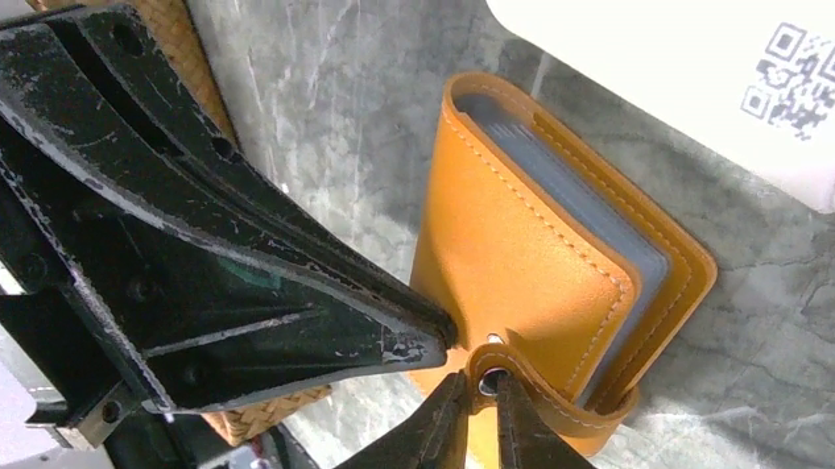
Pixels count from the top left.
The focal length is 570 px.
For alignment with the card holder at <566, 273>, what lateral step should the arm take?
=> right by 1.9 cm
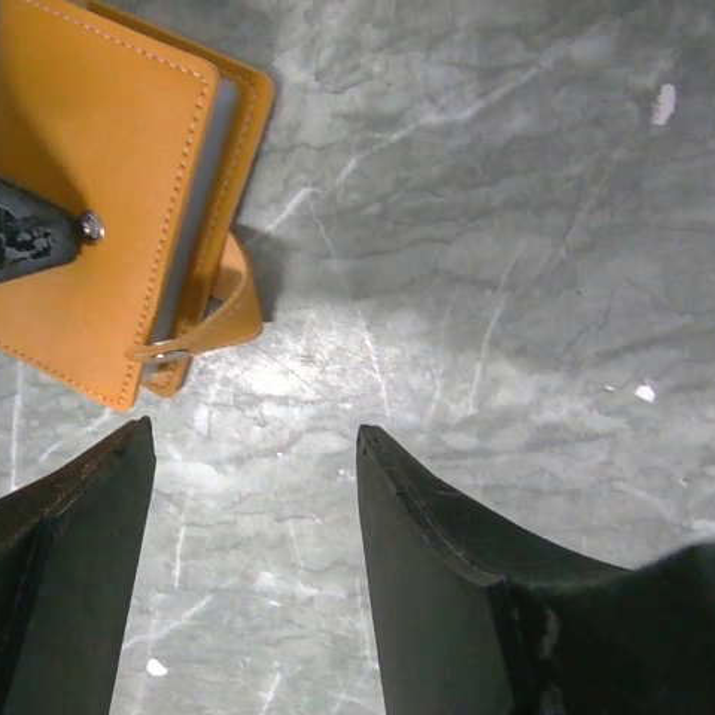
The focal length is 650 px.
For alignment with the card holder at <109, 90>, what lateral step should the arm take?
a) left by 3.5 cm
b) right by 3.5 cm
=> a
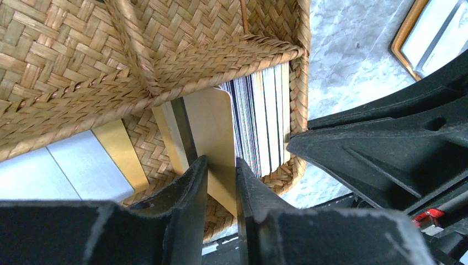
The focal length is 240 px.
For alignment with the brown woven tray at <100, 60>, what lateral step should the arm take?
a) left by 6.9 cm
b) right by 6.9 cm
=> a
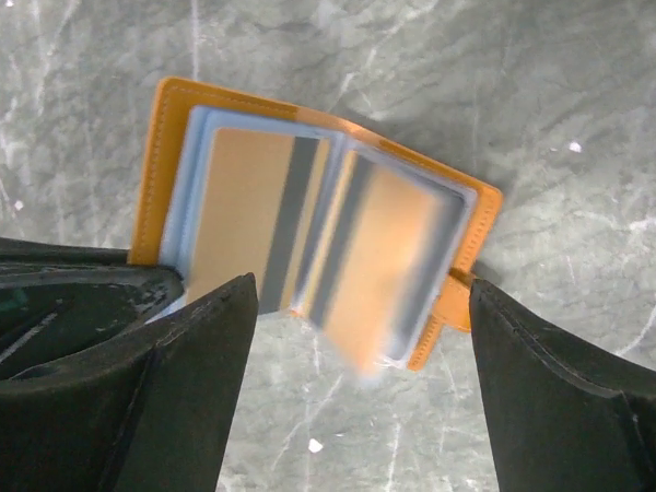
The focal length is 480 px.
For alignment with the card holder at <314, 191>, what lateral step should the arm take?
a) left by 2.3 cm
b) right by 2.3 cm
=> a
